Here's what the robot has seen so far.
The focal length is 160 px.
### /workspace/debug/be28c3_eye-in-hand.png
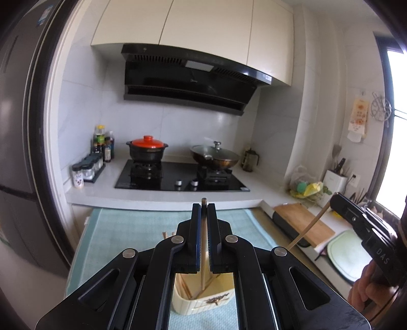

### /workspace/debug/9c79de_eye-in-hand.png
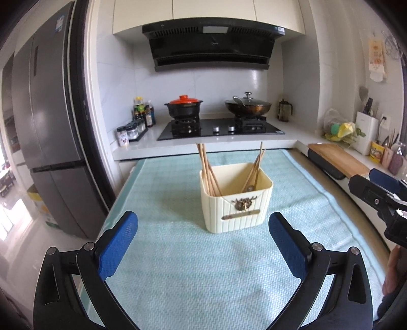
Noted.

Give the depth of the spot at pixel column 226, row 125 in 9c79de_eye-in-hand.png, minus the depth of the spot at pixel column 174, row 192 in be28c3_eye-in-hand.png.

25.1 cm

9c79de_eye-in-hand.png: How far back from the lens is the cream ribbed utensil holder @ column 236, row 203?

32.2 cm

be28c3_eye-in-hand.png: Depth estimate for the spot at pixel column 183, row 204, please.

69.0 cm

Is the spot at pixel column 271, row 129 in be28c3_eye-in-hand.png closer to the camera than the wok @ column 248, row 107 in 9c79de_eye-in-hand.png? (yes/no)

No

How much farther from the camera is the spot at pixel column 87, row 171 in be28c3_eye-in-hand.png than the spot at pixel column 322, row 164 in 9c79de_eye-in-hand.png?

8.7 cm

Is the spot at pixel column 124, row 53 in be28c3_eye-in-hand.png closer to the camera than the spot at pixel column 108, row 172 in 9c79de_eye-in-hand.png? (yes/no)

Yes

